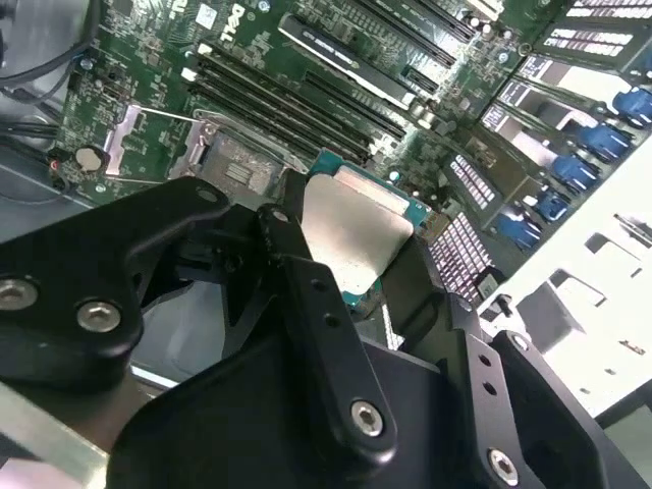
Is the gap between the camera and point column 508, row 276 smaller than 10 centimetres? no
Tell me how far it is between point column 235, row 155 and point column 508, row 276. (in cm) 22.8 centimetres
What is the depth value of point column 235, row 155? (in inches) 13.1 inches
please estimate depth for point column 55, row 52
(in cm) 31.1 centimetres
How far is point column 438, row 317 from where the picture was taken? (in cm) 11.5 centimetres
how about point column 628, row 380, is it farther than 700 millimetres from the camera no
